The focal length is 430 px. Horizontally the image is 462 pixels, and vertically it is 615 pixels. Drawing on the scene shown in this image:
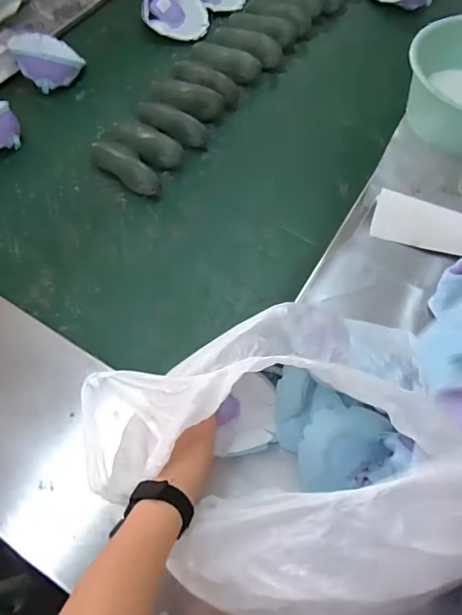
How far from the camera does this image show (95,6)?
101.9 centimetres

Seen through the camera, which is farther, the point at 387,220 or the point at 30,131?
the point at 30,131

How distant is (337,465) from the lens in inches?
20.98

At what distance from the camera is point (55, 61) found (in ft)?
2.927

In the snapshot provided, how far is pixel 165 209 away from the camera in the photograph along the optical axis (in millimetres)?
800

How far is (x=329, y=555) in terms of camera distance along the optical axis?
1.327ft

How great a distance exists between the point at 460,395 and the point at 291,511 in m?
0.195

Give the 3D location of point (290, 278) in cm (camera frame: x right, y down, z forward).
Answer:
(10.3, -5.0, 75.2)

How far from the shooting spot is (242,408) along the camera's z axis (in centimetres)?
59.2

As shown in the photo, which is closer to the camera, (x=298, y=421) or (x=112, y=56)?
(x=298, y=421)

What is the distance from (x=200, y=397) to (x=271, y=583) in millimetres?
196

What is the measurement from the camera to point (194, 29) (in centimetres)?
101.7

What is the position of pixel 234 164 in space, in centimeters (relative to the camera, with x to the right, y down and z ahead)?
(0.7, -28.5, 85.7)

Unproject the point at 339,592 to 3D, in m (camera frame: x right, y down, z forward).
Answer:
(0.101, 0.266, 0.402)

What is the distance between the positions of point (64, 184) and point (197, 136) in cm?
27.0

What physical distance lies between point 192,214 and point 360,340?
40.1cm

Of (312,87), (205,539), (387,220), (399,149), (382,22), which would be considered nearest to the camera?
(205,539)

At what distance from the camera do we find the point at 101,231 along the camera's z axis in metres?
0.772

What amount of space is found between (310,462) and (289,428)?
49 millimetres

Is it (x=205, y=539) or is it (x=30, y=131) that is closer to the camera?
(x=205, y=539)

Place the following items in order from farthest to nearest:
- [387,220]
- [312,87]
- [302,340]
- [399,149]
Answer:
[312,87]
[399,149]
[387,220]
[302,340]

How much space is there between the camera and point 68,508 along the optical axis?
55.9cm

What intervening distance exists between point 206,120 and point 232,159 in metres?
0.101
